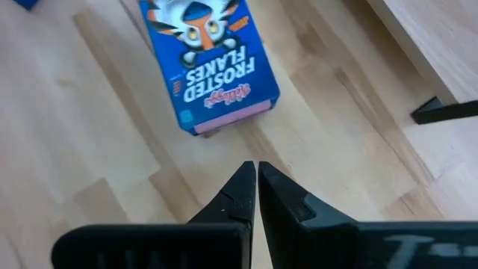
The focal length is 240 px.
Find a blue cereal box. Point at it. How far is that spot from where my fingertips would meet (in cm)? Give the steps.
Where the fingertips would meet: at (260, 174), depth ≈ 10.9 cm
Blue cereal box: at (219, 79), depth ≈ 16.3 cm
Forward = object depth - fingertip depth = 16.3 - 10.9 = 5.4 cm
Right of the fingertips ≈ -2.2 cm
Down from the fingertips ≈ -5.5 cm
Distance = sqrt(forward^2 + right^2 + down^2) = sqrt(5.4^2 + (-2.2)^2 + (-5.5)^2) = 8.0 cm
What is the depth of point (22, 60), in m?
0.205
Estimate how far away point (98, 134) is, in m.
0.201
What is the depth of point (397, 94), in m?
0.206
